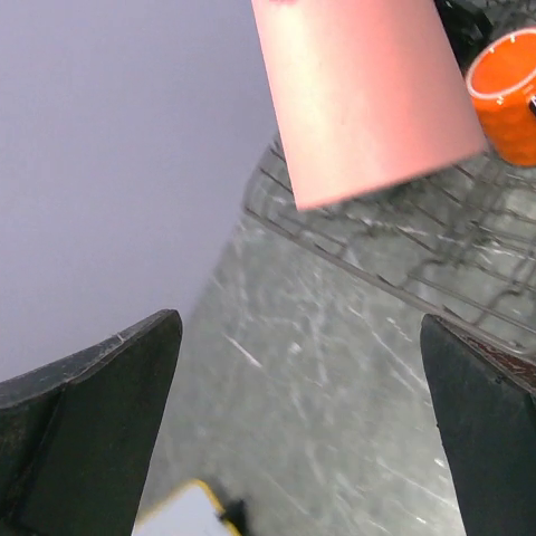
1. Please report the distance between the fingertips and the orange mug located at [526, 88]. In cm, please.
approximately 30.3 cm
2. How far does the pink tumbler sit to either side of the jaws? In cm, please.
right 2.4 cm
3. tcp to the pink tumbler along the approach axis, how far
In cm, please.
approximately 6.6 cm
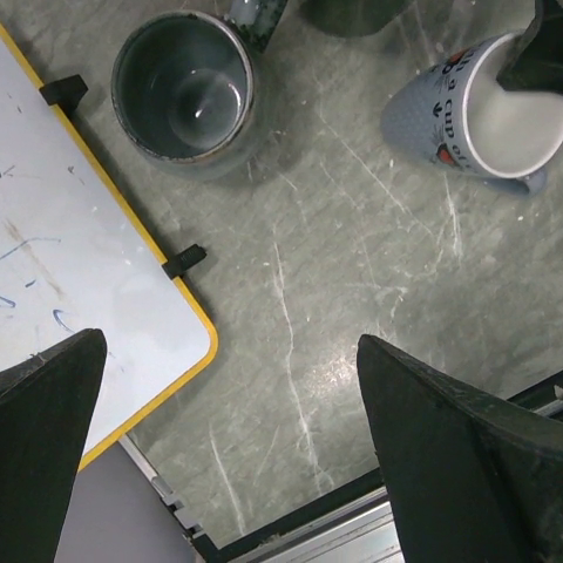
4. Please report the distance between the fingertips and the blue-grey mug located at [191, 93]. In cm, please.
approximately 23.8 cm
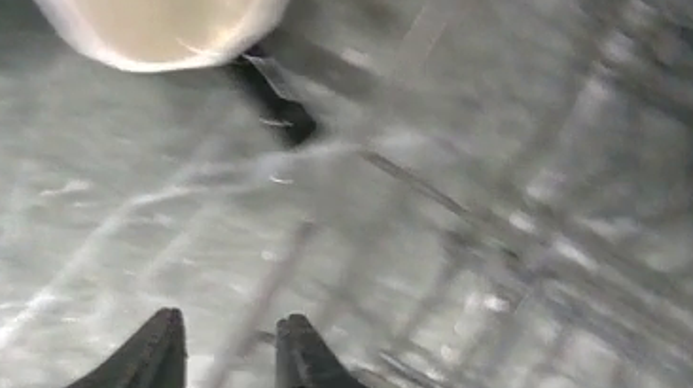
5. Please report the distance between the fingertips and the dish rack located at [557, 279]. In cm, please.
approximately 22.6 cm
